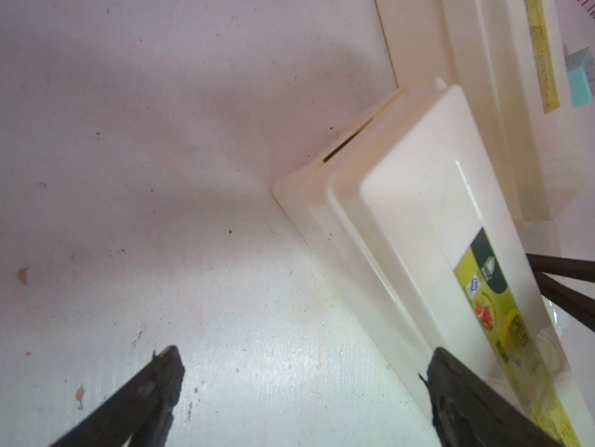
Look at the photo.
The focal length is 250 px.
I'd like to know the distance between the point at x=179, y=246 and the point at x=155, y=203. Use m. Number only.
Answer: 0.026
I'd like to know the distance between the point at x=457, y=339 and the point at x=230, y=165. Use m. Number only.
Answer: 0.156
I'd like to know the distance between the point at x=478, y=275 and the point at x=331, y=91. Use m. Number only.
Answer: 0.154
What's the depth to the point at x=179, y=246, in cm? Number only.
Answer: 14.8
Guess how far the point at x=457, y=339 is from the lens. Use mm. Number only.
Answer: 124
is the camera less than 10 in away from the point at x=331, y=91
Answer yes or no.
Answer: Yes
